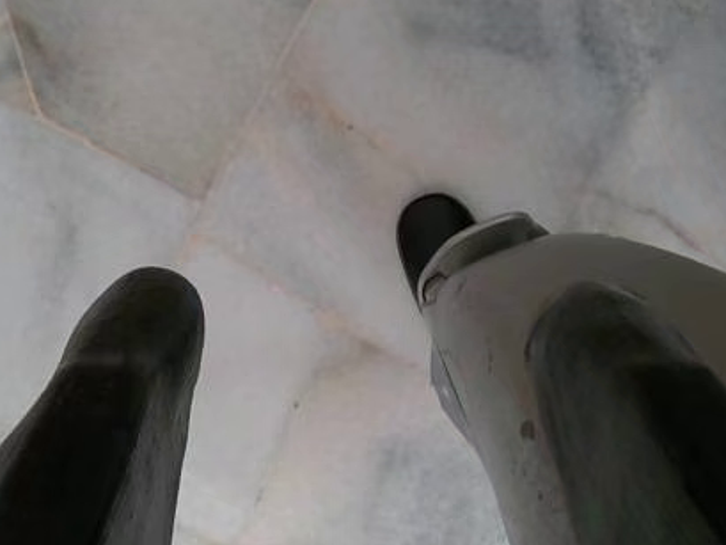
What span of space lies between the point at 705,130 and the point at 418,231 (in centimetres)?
24.2

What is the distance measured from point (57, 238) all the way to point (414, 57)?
1.155ft

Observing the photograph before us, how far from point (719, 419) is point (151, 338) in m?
0.061

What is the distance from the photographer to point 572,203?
1.994ft

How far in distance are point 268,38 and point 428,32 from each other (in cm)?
13.2

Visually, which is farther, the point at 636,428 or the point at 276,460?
the point at 276,460

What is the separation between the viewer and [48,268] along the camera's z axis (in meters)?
0.642

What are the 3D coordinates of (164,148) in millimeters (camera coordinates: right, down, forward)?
(-174, -108, 620)

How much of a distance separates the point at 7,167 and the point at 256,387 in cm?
30.0

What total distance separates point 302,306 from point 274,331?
3.4 cm

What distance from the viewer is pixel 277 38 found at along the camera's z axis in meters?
0.603

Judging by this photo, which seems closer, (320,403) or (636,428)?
(636,428)

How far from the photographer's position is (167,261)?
2.076ft

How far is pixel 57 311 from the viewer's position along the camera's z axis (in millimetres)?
647

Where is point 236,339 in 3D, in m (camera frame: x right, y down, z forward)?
(-0.113, 0.060, 0.638)

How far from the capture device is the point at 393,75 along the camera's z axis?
602mm

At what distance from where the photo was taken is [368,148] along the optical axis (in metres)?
0.610

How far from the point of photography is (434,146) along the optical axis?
0.607m

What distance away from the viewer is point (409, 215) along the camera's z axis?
0.606 m

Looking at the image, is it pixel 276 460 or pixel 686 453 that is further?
pixel 276 460

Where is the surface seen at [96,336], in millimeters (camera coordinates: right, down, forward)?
(-31, 7, 81)
